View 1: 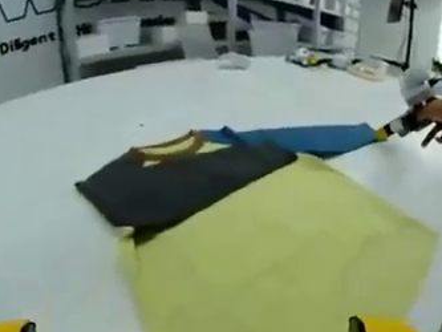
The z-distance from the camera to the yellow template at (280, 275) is 25.6 cm.
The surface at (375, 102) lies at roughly 87.0 cm from the camera.
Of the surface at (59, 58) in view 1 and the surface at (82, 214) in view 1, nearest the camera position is the surface at (82, 214) in view 1.
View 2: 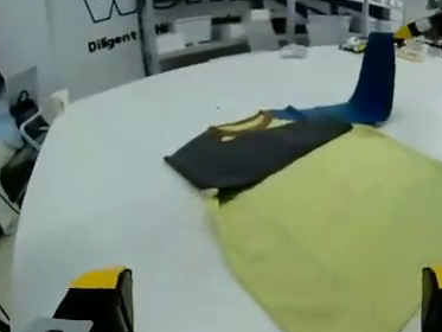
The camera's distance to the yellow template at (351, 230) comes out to 24.2 cm.
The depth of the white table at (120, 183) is 38.3 cm.
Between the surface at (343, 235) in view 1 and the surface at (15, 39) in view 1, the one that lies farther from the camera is the surface at (15, 39) in view 1.
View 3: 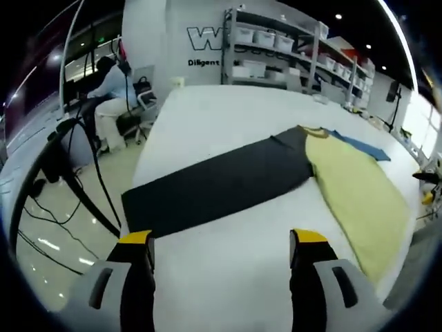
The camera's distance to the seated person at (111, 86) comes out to 111.4 cm.
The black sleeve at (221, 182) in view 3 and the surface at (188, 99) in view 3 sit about 49.2 cm from each other.
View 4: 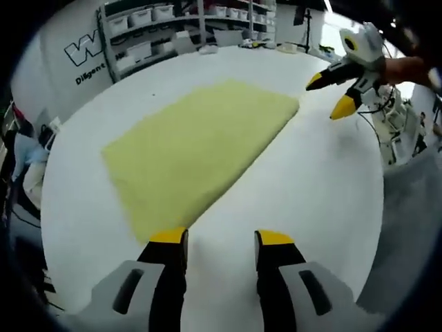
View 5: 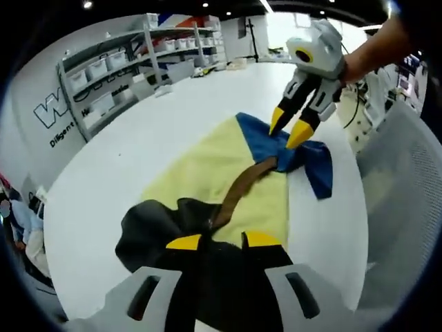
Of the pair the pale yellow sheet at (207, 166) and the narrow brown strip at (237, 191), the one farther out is the pale yellow sheet.
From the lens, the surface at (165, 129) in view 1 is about 54.1 cm away.
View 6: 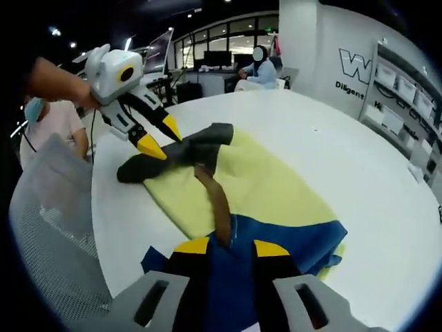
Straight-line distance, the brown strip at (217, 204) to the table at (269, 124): 30.5 cm.
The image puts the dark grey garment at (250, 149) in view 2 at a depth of 40.1 cm.
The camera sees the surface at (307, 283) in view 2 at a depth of 20.4 cm.
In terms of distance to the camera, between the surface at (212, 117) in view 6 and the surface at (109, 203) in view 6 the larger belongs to the surface at (212, 117) in view 6.
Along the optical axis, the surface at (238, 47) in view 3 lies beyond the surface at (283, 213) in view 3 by 175.6 cm.
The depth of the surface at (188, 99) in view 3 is 56.9 cm.
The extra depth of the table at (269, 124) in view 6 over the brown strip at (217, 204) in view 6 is 21.0 cm.
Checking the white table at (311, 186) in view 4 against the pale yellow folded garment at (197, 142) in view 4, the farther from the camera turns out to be the pale yellow folded garment.
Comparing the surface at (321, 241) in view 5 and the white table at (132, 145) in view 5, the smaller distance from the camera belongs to the surface at (321, 241) in view 5.
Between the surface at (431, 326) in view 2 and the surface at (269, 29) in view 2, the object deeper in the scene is the surface at (269, 29) in view 2.
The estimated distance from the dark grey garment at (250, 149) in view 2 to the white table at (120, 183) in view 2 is 21.9 cm.
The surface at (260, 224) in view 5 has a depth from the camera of 16.5 cm.
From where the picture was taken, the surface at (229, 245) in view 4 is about 12.9 cm away.
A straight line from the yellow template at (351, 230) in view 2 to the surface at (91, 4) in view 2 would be 276.2 cm long.
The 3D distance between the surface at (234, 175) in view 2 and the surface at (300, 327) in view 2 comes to 22.0 cm.
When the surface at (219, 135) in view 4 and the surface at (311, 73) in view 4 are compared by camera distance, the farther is the surface at (311, 73) in view 4.
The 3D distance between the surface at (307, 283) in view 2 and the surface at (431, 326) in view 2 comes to 16.1 cm.
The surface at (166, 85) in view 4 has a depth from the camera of 39.4 cm.
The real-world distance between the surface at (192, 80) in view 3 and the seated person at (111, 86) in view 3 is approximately 141.5 cm.
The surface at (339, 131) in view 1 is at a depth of 58.7 cm.
